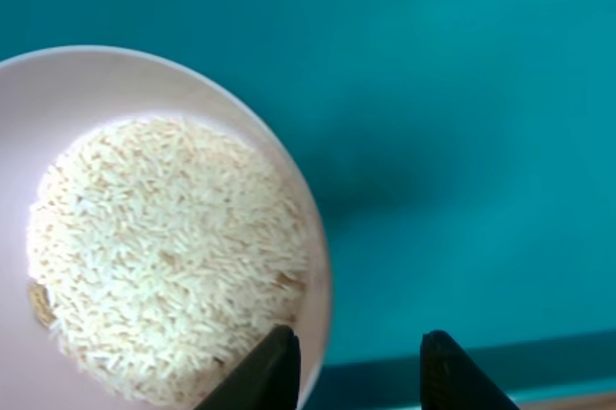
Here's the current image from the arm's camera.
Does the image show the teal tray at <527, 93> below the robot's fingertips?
No.
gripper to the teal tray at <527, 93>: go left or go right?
Right for the teal tray at <527, 93>.
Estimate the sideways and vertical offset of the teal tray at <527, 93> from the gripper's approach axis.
Go 5.8 centimetres right and 3.3 centimetres up.
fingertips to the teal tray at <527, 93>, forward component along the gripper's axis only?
Roughly 8.6 centimetres ahead of the tips.
